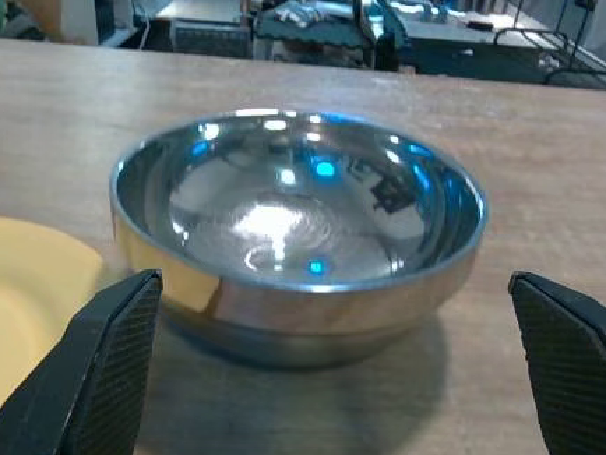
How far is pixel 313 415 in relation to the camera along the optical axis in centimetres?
22.8

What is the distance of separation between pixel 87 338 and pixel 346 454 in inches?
6.27

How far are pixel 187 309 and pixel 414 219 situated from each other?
129 millimetres

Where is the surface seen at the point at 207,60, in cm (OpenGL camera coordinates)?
(-11.1, 19.5, -64.7)

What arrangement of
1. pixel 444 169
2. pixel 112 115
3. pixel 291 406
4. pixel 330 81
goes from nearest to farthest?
1. pixel 291 406
2. pixel 444 169
3. pixel 112 115
4. pixel 330 81

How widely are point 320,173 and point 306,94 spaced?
280 mm

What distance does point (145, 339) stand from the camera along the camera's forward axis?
9.7 centimetres

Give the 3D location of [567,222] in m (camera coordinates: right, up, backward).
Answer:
(0.181, 0.004, -0.393)

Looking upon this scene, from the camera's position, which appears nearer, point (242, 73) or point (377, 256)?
point (377, 256)

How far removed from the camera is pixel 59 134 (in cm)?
42.8

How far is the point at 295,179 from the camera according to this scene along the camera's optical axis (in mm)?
306

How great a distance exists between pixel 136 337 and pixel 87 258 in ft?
0.599

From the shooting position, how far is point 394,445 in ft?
0.730

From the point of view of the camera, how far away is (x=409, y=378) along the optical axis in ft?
0.830

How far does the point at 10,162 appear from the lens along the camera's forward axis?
38.0 cm

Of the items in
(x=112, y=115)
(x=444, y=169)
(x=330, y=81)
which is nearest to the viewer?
(x=444, y=169)

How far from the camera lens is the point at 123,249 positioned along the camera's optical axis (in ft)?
0.715

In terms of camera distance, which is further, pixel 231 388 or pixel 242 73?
pixel 242 73

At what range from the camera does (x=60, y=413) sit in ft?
0.223

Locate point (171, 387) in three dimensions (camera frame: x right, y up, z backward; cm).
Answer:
(-5.5, -6.6, -23.2)

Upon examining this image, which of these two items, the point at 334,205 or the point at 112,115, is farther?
the point at 112,115

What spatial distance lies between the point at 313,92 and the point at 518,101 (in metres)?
0.225

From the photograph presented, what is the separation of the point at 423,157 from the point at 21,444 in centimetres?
25.1
